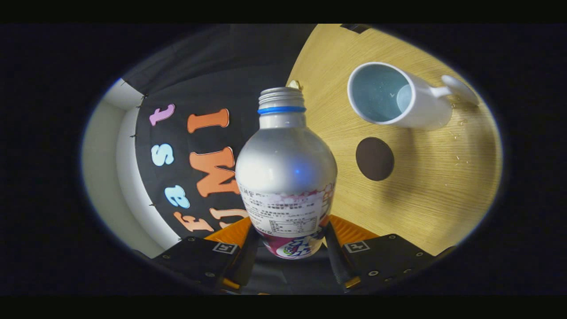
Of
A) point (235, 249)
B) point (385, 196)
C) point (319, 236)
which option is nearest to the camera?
point (235, 249)

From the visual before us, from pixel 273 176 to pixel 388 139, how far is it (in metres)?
0.166

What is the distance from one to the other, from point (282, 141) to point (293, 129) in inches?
0.49

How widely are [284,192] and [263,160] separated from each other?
0.022m

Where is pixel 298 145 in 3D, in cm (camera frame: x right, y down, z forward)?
(0.7, -1.3, 7.7)

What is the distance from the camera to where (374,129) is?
0.172 m

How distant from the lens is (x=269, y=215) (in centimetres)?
8.4

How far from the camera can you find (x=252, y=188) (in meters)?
0.078

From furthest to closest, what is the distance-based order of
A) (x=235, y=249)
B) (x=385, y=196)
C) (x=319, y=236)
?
1. (x=385, y=196)
2. (x=319, y=236)
3. (x=235, y=249)

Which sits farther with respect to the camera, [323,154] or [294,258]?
[294,258]

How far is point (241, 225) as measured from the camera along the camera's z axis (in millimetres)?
114

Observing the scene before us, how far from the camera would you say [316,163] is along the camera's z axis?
77 millimetres

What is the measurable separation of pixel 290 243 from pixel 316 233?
2.2 cm

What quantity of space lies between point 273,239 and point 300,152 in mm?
79

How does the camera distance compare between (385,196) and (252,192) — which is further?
(385,196)

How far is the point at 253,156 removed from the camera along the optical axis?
78mm

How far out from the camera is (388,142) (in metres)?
0.152

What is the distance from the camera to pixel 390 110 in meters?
0.109

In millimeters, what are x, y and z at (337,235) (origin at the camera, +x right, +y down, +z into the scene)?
(39, 61, 94)

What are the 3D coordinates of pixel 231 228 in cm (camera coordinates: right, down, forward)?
(-4.7, 6.2, 10.6)

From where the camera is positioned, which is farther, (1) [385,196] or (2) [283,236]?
(1) [385,196]

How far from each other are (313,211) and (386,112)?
0.416 feet

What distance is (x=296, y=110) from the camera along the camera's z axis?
3.16 inches
